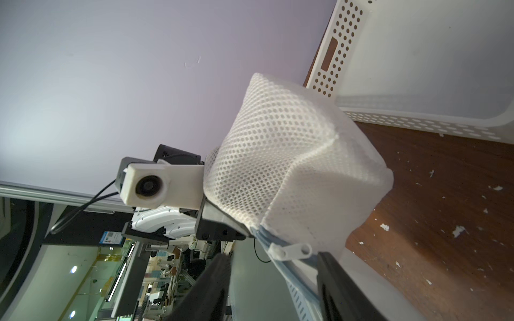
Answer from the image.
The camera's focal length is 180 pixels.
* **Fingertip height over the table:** 24.5 cm.
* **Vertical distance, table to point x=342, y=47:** 3.7 cm.
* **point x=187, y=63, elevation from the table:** 36.6 cm.
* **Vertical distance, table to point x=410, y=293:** 0.0 cm.
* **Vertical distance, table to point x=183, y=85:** 36.4 cm.
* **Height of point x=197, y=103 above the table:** 30.9 cm.
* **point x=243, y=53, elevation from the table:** 20.9 cm.
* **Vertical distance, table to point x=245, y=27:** 22.6 cm.
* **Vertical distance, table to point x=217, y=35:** 29.9 cm.
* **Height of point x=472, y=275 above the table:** 0.0 cm.
